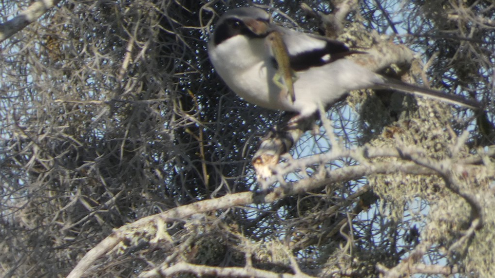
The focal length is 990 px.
Guess how far the loggerhead shrike is from the lens. In cm, please.
=> 73.6 cm.
What's the as-the-crow-flies distance from pixel <7, 165> to the loggerhead shrike @ <307, 61>? In cm, please.
=> 26.0 cm.
Is pixel <86, 200> at less than 40 cm from the camera? Answer yes or no.
=> No.
Between pixel <86, 200> and pixel <353, 51>, how far is it? In cm, please.
=> 25.0 cm.
From where this photo was taken, how far away is pixel <353, 51>? In cm, please.
=> 73.7 cm.
